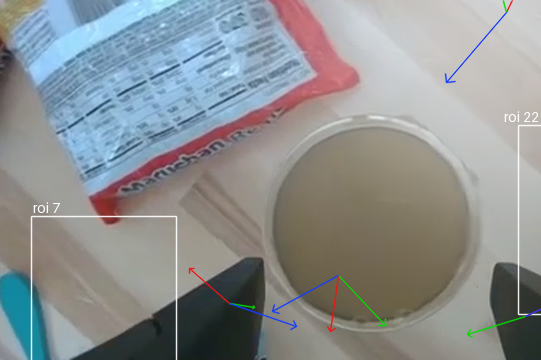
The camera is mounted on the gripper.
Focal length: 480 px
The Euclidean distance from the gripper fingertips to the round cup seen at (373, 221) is 2.0 cm.
